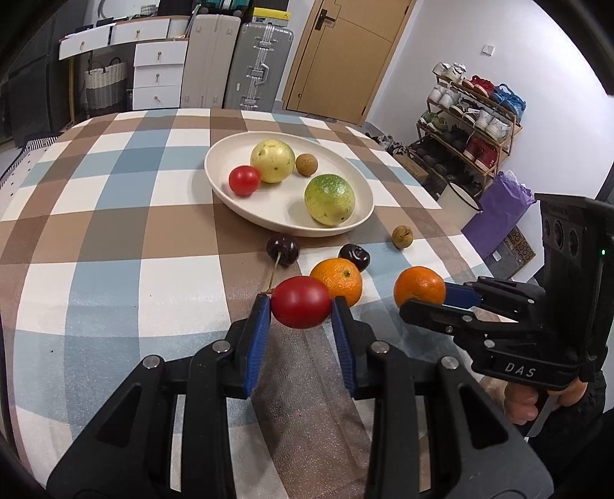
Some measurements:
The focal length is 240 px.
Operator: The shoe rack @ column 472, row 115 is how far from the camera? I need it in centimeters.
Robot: 100.0 cm
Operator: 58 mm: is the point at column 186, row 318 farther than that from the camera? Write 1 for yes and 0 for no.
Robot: 1
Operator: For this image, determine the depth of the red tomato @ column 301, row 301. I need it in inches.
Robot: 4.5 in
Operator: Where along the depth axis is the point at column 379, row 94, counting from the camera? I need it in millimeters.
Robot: 2053 mm
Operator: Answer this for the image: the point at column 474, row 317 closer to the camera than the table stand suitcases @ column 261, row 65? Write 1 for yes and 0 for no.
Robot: 1
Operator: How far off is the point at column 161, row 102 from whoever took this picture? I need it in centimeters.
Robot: 115.9 cm
